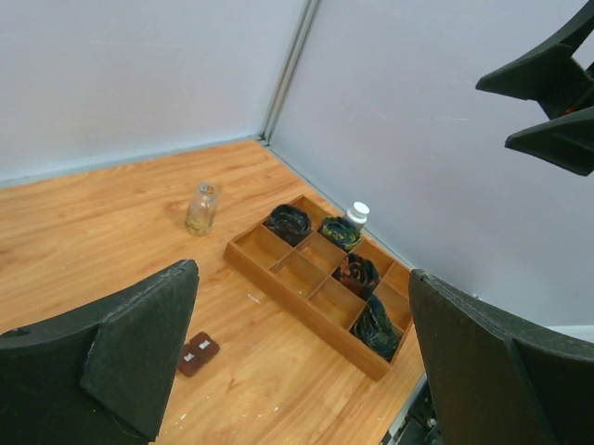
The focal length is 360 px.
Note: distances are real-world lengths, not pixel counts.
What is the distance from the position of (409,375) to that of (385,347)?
97 mm

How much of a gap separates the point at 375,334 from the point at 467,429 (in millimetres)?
520

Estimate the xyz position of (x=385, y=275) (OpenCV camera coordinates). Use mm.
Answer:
(175, 106, 766)

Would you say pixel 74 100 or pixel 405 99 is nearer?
pixel 74 100

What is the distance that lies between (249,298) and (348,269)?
0.609 feet

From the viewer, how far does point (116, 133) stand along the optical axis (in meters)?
0.743

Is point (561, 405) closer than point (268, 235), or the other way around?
point (561, 405)

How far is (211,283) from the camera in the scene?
2.040 ft

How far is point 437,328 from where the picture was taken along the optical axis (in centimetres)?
11.4

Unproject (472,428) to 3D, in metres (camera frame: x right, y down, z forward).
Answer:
(0.043, 0.051, 0.090)

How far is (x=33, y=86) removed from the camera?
0.574m

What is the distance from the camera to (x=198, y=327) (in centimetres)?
55.3

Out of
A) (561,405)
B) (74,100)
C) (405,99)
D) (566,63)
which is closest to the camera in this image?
(561,405)

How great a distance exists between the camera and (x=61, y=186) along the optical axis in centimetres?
65.3

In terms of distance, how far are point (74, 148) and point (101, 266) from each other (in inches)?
10.96

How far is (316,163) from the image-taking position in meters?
1.045

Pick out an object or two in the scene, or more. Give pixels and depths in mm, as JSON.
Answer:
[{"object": "white-capped bottle", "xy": [357, 213], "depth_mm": 805}]

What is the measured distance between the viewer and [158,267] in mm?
604
